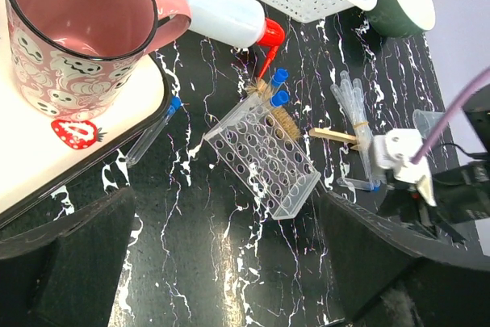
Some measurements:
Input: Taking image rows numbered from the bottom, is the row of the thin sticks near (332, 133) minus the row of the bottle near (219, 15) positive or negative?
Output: negative
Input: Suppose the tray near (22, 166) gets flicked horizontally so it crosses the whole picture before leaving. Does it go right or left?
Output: right
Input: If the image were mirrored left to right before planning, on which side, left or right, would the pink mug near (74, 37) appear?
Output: right
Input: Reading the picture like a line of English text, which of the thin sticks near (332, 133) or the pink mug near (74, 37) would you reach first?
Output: the pink mug
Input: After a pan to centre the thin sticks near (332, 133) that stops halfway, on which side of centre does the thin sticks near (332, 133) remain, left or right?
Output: right
